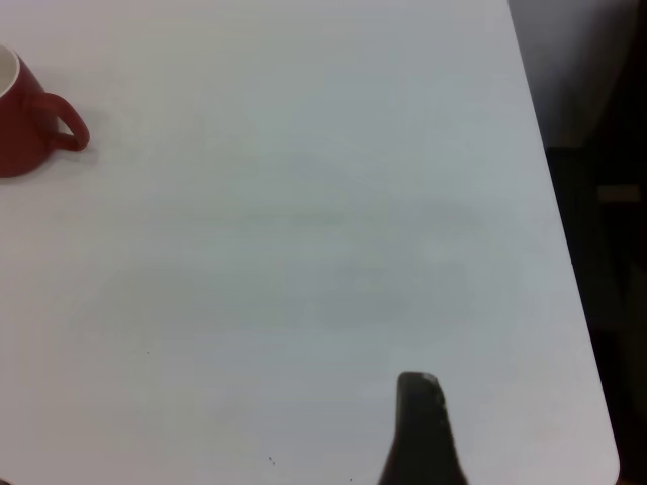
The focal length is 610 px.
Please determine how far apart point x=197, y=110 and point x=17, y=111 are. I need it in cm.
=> 16.0 cm.
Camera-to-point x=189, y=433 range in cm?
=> 44.5 cm.
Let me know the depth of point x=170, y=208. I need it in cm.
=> 53.4 cm.
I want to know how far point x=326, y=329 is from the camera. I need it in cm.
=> 48.5 cm.
